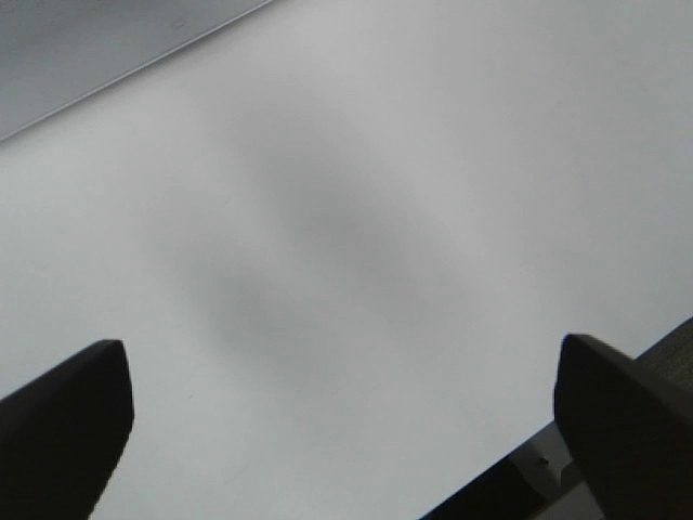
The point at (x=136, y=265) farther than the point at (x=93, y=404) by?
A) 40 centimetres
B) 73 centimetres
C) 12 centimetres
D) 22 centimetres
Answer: D) 22 centimetres
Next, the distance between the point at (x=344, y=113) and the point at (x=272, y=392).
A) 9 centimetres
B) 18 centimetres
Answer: B) 18 centimetres
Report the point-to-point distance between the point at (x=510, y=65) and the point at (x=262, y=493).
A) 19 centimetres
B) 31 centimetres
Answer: B) 31 centimetres
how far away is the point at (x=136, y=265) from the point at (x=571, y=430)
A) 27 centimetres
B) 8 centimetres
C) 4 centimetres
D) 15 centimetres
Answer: A) 27 centimetres
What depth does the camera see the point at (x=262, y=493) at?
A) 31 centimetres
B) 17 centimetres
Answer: A) 31 centimetres
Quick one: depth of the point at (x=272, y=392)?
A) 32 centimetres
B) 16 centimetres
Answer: A) 32 centimetres
